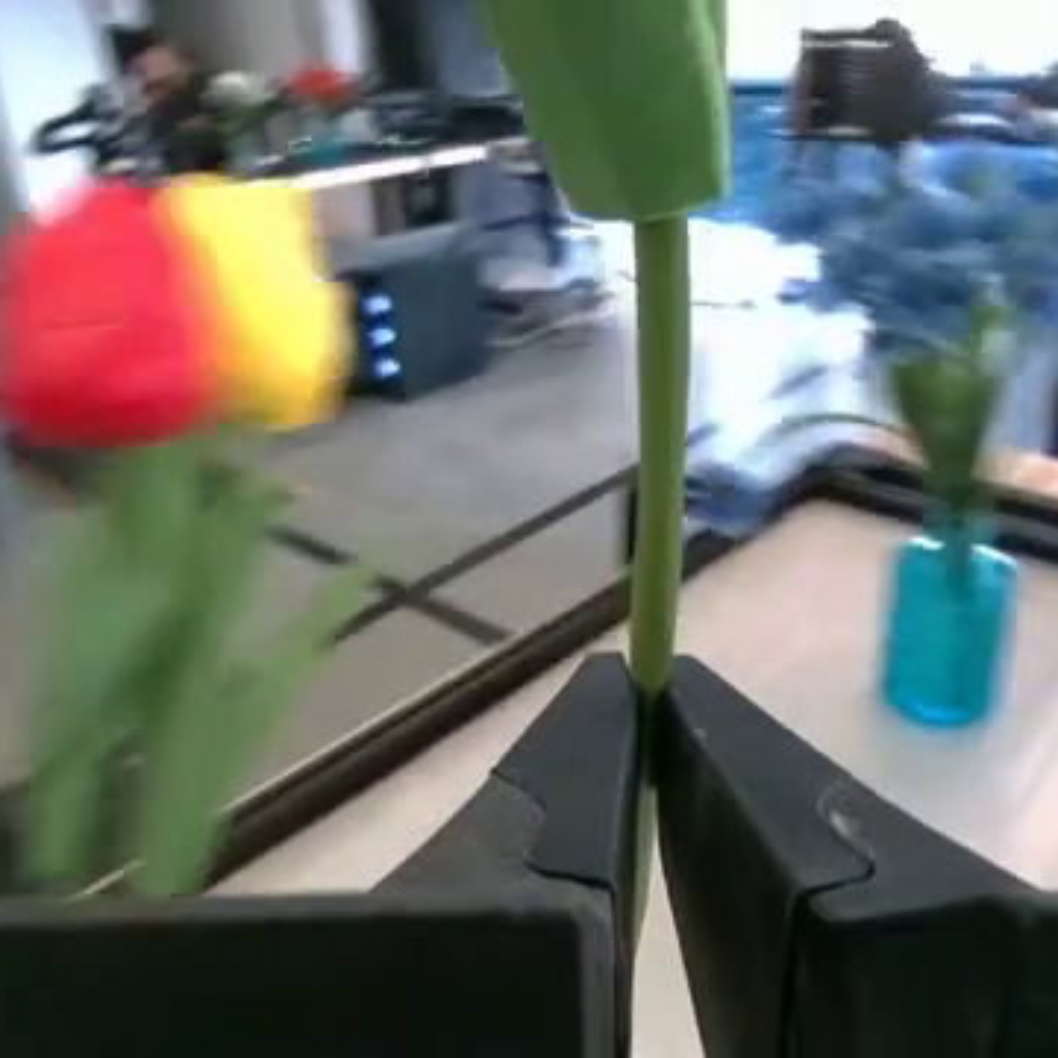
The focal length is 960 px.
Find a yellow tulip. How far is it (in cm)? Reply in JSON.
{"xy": [242, 224], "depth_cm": 18.8}
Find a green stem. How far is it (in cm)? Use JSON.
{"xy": [659, 236], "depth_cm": 8.9}
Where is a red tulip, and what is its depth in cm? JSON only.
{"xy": [98, 327], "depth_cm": 16.5}
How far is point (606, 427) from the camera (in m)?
3.381
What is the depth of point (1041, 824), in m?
0.447
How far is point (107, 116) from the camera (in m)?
3.579
